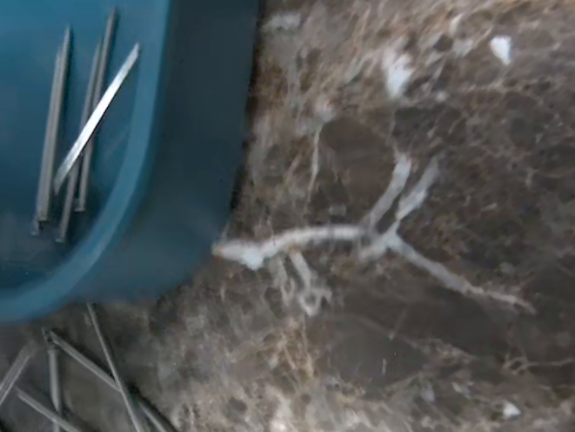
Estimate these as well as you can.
**So how far away from us is the storage box seen at (x=182, y=212) in this picture?**
6.7 inches

**I'd like the distance from the camera to pixel (x=274, y=129).**
8.1 inches

**I'd like the distance from the camera to pixel (x=319, y=370).**
7.1 inches

**For this image, determine the depth of pixel (x=507, y=54).**
7.0 inches

**Which has the lower depth value, pixel (x=439, y=182) or pixel (x=127, y=63)?**
Pixel (x=439, y=182)

**Is pixel (x=555, y=359) nearer to the point the photo was taken from than pixel (x=233, y=199)? Write 1 for yes and 0 for no.**
1

**how far between the storage box seen at (x=182, y=212) and pixel (x=274, y=129)**
2.0 inches

**Pixel (x=507, y=54) is how far from pixel (x=127, y=63)?**
5.4 inches

